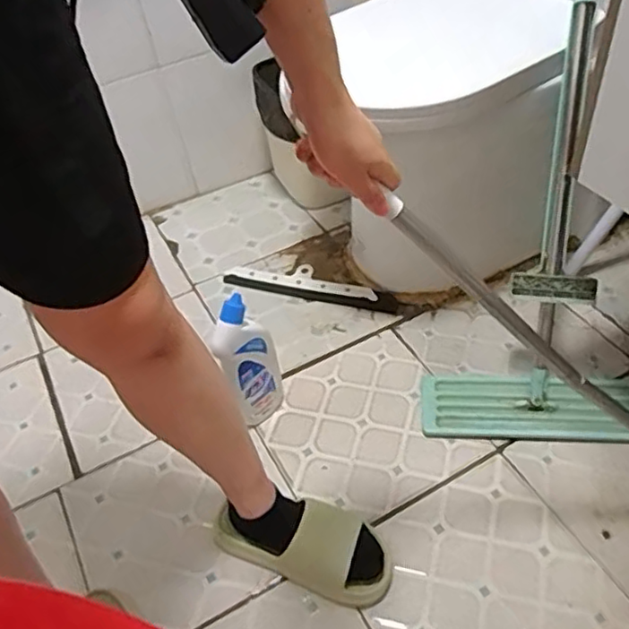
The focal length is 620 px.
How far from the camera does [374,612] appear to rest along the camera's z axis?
0.764 metres

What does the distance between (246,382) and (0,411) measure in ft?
1.427

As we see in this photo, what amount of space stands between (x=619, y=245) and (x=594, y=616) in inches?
28.71

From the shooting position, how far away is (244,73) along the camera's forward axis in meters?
1.414

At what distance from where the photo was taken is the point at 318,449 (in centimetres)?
92.2

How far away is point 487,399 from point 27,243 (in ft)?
2.277

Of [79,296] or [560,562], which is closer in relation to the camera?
[79,296]

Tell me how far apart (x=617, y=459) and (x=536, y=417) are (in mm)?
124

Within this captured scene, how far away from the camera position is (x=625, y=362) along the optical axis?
3.230 feet

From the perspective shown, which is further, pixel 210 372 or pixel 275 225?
pixel 275 225

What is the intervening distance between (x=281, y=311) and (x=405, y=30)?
57.1 centimetres

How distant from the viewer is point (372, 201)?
506 millimetres

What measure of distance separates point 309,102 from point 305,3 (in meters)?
0.066

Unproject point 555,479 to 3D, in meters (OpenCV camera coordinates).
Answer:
(0.341, 0.234, 0.855)

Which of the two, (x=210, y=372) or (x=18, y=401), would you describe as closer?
(x=210, y=372)

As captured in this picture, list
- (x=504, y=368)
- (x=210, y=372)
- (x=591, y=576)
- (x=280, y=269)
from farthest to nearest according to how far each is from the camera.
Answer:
(x=280, y=269)
(x=504, y=368)
(x=591, y=576)
(x=210, y=372)

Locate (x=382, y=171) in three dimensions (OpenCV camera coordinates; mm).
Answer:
(55, -114, 494)

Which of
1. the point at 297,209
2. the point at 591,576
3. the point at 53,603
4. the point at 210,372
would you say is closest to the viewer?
the point at 53,603

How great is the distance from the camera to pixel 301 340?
42.79 inches

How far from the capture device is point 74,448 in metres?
0.973

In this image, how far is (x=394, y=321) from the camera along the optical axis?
109.3 cm

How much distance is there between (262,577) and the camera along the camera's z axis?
0.803 meters

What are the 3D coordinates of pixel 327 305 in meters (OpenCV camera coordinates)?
(0.026, -0.017, 1.139)
